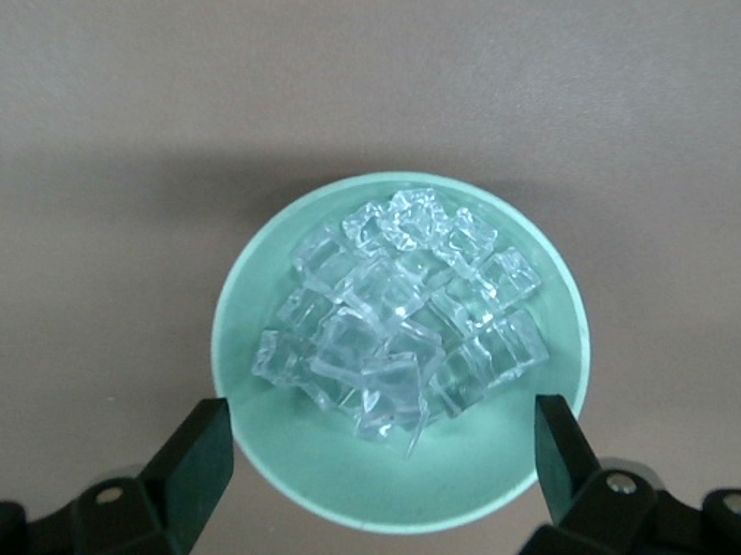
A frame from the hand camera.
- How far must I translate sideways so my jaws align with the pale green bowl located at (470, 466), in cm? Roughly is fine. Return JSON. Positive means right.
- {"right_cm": 3}
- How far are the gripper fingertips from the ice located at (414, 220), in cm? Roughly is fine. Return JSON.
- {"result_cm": 7}
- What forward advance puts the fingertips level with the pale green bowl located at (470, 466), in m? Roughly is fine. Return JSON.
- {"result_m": 0.05}
